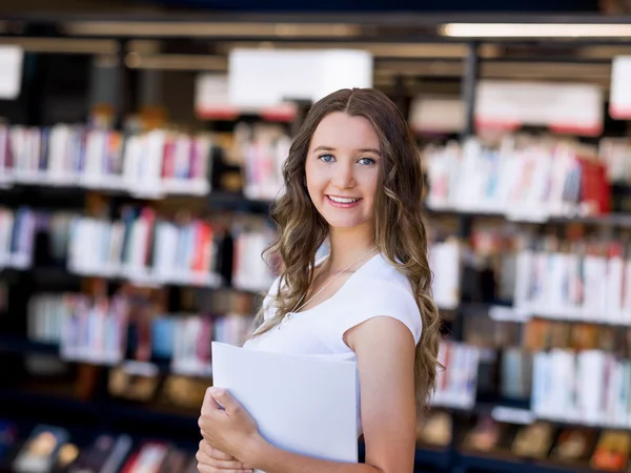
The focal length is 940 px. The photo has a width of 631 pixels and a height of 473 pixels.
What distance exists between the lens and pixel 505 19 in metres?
4.29

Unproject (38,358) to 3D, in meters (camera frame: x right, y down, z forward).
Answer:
(-1.99, 0.88, 6.76)

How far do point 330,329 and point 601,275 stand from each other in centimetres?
291

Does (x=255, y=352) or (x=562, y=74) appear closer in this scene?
(x=255, y=352)

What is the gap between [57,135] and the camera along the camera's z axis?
5031 mm

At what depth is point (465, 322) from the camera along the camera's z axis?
502 cm

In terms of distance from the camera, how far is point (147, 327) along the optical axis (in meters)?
5.04

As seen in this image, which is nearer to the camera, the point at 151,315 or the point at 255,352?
the point at 255,352

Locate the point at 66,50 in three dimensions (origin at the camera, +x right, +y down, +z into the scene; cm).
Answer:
(-164, -123, 622)

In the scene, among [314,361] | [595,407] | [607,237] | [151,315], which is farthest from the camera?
[607,237]

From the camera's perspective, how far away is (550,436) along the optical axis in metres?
5.18

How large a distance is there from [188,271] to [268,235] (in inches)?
17.9

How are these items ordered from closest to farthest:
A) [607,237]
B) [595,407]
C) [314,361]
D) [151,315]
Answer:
[314,361] → [595,407] → [151,315] → [607,237]

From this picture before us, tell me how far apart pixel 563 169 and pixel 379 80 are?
2.89 meters

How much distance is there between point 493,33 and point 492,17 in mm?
110

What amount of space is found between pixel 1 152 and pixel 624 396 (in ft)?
11.2

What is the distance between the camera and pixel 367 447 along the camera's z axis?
159cm

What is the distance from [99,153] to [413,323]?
11.9 ft

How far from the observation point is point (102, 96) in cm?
861

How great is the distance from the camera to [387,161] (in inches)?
67.7

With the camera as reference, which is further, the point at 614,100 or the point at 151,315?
the point at 151,315

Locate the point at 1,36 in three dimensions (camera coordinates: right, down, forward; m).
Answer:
(-1.79, -1.14, 5.37)

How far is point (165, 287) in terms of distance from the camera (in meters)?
5.38
